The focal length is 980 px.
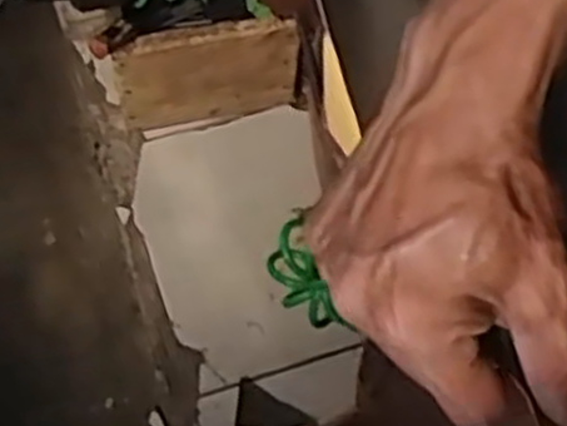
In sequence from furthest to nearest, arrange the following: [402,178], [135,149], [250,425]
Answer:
[135,149]
[250,425]
[402,178]

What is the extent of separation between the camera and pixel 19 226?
106.6 centimetres

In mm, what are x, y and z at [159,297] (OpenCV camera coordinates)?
(-133, 91, 1049)

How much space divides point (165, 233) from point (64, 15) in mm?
290

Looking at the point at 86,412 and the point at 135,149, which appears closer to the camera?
the point at 86,412

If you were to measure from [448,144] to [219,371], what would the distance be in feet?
2.359

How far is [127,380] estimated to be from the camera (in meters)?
1.016

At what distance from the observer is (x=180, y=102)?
1.071 m

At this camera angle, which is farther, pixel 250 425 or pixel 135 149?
pixel 135 149

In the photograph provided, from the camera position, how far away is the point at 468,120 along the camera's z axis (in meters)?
0.328

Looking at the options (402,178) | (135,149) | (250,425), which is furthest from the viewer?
(135,149)

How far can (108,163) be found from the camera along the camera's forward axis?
3.609ft

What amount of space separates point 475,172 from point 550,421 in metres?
0.095

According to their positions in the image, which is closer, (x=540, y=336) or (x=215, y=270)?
(x=540, y=336)

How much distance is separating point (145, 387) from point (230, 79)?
33.7 cm

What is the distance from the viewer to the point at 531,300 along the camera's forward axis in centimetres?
33.6

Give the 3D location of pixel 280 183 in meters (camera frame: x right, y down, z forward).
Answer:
(-0.003, -0.033, 1.097)

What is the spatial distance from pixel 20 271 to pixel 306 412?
0.340 meters

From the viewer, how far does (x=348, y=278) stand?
344 millimetres

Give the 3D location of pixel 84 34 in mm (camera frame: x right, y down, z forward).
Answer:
(-234, -210, 1145)

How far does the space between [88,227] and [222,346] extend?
0.202m

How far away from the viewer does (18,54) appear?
113.0cm

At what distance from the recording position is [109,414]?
3.275 ft
